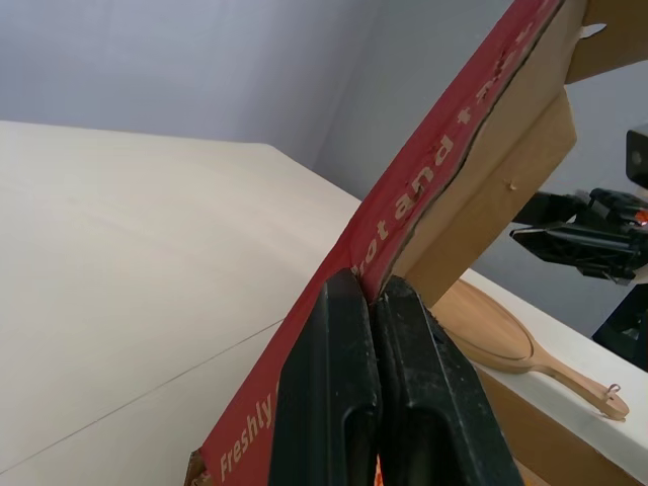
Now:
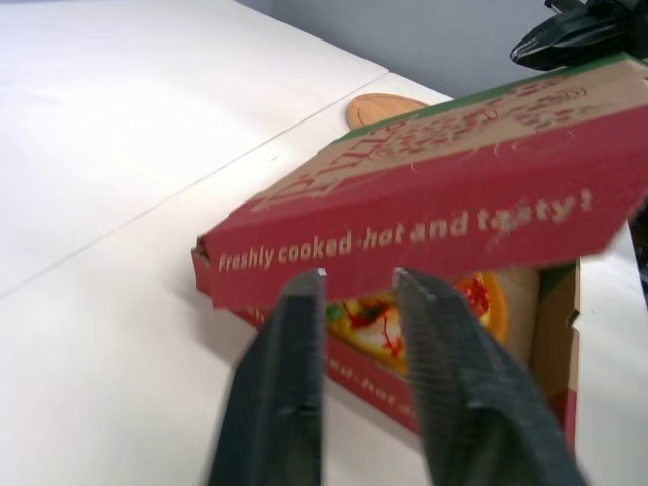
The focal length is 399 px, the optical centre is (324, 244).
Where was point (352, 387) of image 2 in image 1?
out of view
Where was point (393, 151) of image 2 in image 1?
hidden
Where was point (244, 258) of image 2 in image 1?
out of view
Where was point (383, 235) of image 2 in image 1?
out of view
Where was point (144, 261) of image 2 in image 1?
[112, 472]
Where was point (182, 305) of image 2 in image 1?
out of view
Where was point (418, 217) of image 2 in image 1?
out of view
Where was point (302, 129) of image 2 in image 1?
hidden
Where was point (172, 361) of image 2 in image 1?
out of view
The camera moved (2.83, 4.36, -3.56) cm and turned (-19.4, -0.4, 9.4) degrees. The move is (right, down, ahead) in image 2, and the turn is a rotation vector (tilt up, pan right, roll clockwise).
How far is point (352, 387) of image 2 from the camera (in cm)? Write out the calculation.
In image 1: out of view, so can't triangulate
Depth ≈ 21.7 cm
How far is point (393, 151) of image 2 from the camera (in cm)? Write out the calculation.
In image 1: hidden, so can't triangulate
Depth ≈ 20.6 cm
